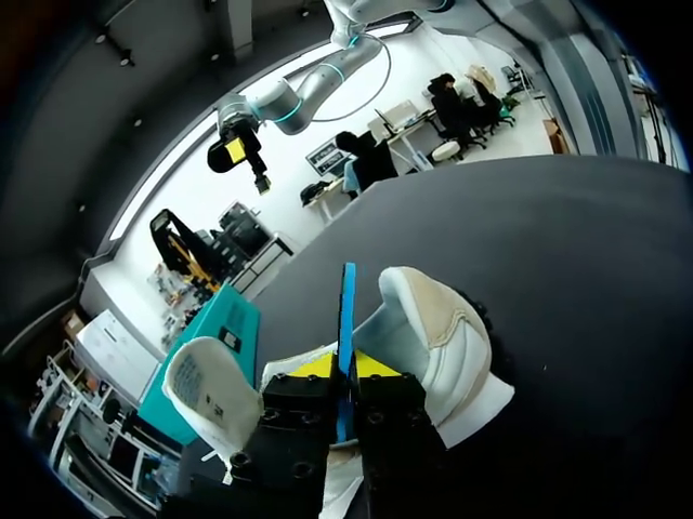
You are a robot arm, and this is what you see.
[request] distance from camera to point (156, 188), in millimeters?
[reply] 2282mm.
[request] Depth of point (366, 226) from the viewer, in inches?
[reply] 23.4in.
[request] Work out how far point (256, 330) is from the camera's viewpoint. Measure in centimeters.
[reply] 54.6cm.
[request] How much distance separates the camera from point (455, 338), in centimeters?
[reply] 8.7cm.
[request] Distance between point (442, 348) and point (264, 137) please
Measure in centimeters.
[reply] 331.1cm.
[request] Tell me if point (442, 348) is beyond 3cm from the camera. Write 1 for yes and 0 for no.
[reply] 1
